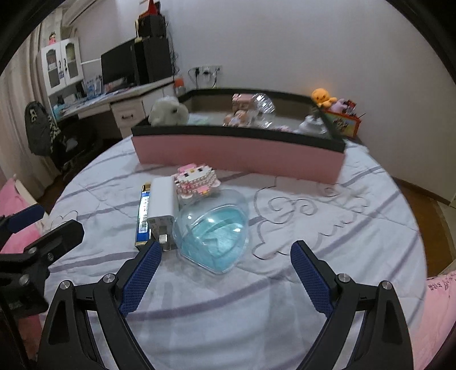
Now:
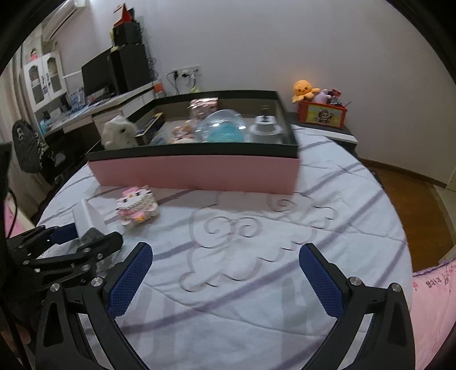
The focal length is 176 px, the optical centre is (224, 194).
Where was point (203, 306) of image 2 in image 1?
[277, 274]
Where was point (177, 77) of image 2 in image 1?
[198, 74]
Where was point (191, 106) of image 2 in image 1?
[235, 99]
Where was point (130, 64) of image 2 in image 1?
[153, 57]
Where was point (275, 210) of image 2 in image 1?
[324, 195]
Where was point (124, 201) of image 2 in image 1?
[185, 175]
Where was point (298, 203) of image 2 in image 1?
[341, 192]
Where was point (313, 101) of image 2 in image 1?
[329, 110]
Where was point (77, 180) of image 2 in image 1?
[110, 157]
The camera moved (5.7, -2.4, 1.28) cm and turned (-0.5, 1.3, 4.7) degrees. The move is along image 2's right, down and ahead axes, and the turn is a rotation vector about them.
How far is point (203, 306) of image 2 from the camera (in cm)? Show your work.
Match in image 1: (277, 274)
Lens distortion: too large to triangulate
Estimated depth ~ 10.5 cm
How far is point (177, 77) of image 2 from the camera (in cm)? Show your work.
Match in image 1: (198, 74)
Lens distortion: too large to triangulate
Estimated depth ~ 108.7 cm
